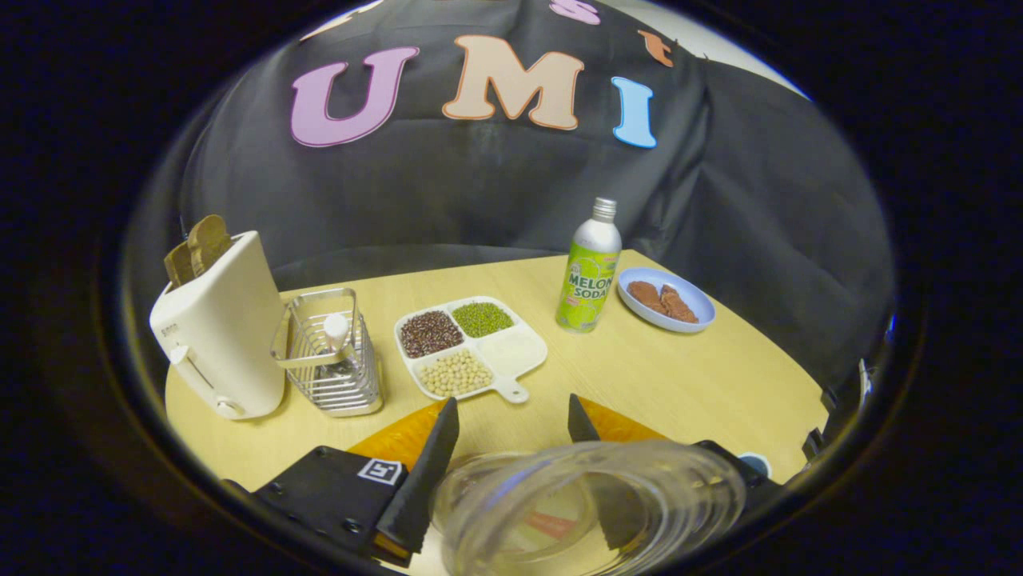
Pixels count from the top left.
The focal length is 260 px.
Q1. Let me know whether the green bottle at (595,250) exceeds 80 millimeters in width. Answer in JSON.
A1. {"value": false}

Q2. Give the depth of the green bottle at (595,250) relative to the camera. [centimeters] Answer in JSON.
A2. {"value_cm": 27}

